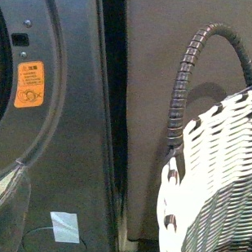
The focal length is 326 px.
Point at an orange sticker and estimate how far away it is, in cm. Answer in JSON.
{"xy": [29, 84], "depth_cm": 38.0}
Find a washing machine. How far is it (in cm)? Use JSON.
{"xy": [71, 20], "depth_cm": 33.6}
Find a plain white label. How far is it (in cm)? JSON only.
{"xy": [63, 227], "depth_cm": 50.0}
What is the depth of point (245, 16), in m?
0.34
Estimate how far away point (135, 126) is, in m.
0.43
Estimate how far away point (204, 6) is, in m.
0.34
